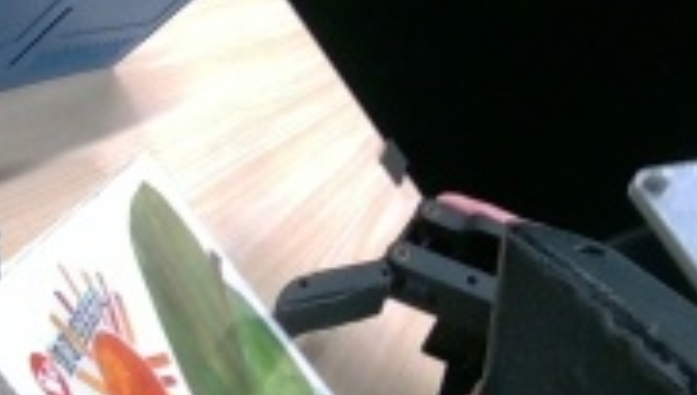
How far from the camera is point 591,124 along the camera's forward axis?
1148mm

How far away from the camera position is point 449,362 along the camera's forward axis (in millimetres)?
321

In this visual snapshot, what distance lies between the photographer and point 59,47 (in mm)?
217

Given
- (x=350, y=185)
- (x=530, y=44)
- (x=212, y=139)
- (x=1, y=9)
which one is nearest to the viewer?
(x=1, y=9)

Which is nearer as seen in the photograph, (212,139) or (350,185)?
(212,139)

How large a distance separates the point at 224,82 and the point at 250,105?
18 mm

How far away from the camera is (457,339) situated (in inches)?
12.17

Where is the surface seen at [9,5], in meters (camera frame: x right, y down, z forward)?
(-0.069, -0.040, 0.161)

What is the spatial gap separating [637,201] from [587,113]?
0.954 m

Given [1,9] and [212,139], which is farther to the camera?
[212,139]

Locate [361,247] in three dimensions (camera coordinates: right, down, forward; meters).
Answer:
(0.005, 0.023, 0.397)

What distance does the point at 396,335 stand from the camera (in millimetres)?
379

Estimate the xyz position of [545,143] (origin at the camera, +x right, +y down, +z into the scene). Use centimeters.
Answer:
(24.7, -6.9, 116.5)

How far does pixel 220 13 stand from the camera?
406mm

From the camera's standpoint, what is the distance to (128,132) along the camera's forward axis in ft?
0.879

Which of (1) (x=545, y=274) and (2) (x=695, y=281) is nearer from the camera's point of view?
(1) (x=545, y=274)

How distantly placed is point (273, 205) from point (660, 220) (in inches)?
6.21

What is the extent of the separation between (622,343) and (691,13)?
1.111 m

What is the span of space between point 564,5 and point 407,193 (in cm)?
70.2

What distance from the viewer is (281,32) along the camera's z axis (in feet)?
1.544

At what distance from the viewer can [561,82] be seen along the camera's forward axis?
45.14 inches

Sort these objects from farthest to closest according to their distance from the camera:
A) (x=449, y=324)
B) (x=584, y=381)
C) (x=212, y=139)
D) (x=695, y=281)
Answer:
1. (x=212, y=139)
2. (x=449, y=324)
3. (x=695, y=281)
4. (x=584, y=381)

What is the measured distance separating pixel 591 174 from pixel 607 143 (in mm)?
43
